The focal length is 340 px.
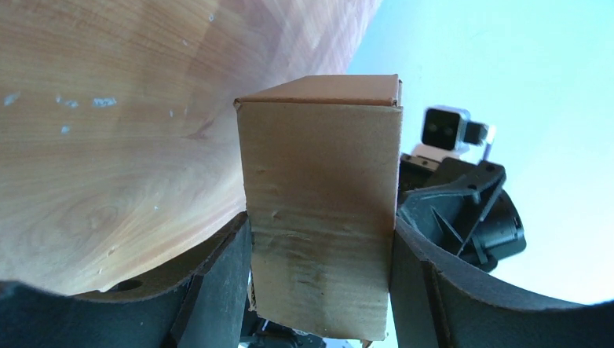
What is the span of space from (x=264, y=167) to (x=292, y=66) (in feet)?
0.563

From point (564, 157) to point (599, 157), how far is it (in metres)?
0.068

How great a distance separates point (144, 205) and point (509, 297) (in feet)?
0.479

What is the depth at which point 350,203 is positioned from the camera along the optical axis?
0.124 meters

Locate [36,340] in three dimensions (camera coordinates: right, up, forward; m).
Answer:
(-0.030, -0.018, 0.038)

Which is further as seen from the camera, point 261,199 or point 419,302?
point 261,199

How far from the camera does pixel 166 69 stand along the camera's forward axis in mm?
121

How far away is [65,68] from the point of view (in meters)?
0.083

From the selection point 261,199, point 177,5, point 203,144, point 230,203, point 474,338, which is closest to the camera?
point 474,338

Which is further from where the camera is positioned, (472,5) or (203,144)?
(472,5)

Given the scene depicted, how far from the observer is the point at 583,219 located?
26.83 inches

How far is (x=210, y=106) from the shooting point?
6.64 inches

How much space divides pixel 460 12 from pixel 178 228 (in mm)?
698

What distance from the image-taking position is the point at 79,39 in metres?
0.083

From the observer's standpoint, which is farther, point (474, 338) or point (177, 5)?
point (177, 5)

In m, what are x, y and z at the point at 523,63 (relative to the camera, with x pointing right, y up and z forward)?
(0.438, 0.224, 0.664)

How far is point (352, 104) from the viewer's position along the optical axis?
11.1cm

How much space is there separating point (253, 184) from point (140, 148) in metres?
0.044

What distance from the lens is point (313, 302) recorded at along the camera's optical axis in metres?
0.146

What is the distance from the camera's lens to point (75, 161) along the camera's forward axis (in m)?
0.102

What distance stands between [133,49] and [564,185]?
2.721 ft

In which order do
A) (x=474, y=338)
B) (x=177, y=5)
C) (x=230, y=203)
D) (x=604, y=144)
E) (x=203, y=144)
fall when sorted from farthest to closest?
(x=604, y=144) > (x=230, y=203) > (x=203, y=144) > (x=177, y=5) > (x=474, y=338)

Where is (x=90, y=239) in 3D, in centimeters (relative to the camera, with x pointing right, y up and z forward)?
(-8.0, -2.5, 12.8)
